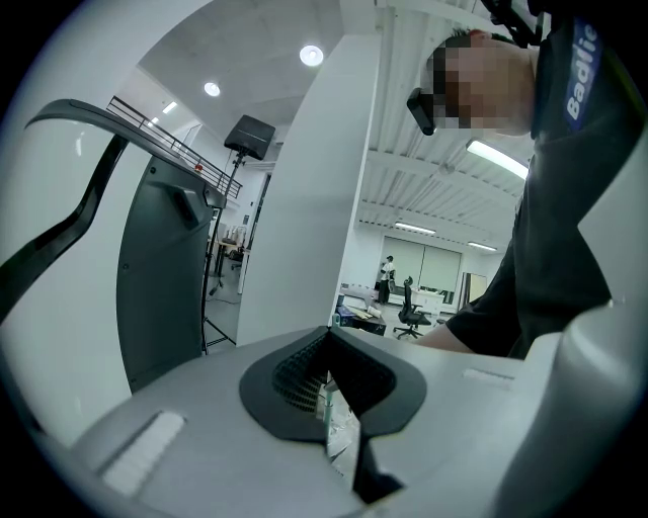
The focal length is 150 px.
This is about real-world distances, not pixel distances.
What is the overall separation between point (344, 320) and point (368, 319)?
0.490 ft

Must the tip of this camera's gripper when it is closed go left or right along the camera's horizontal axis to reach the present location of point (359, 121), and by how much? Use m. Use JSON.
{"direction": "right", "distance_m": 0.088}

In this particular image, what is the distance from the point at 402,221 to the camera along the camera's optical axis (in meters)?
3.953

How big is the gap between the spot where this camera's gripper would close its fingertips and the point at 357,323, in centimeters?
83.8

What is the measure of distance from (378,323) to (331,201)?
0.790m

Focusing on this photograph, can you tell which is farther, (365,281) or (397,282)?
(365,281)

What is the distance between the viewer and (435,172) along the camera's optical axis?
5.468 ft

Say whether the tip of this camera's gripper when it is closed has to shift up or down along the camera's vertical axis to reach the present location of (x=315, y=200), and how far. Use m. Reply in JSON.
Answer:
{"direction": "up", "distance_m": 0.183}

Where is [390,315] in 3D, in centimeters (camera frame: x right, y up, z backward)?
(181.6, -172.5, -395.3)

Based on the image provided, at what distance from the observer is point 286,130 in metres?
4.373

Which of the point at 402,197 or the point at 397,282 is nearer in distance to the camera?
the point at 402,197

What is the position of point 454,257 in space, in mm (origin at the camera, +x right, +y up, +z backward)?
(4102, -102, -4043)

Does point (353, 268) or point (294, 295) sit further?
point (353, 268)

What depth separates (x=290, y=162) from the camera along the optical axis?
37.6 cm

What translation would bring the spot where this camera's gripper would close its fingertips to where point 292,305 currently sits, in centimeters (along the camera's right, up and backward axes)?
(-8.9, -6.8, -23.9)

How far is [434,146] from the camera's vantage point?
1499mm

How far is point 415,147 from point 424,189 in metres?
1.169

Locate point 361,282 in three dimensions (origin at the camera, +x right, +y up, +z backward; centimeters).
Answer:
(131.5, -104.4, -544.1)

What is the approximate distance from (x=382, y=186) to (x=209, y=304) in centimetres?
373.0

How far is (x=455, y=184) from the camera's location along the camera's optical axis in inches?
70.43

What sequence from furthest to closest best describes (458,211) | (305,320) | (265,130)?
1. (458,211)
2. (265,130)
3. (305,320)

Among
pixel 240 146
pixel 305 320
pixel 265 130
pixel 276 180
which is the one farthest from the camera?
pixel 265 130

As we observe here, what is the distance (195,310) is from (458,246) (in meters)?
6.105

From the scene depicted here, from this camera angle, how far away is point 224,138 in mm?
4478

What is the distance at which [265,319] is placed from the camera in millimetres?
361

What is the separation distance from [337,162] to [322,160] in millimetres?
41

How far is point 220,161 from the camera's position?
4.991 m
